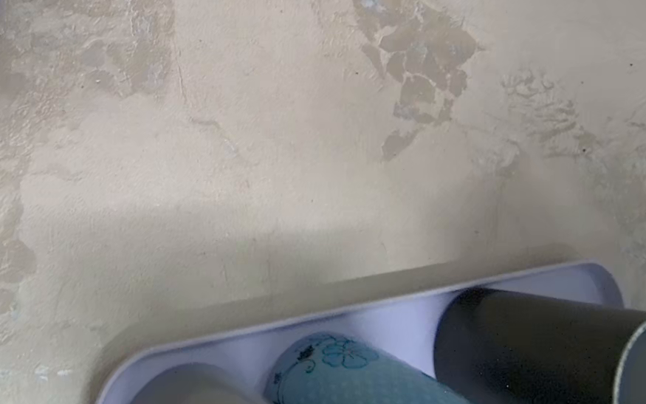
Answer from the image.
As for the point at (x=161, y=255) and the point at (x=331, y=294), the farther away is the point at (x=331, y=294).
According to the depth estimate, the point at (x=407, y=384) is 24.5 centimetres from the camera.
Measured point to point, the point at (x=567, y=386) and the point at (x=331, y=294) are 11.4 centimetres apart.
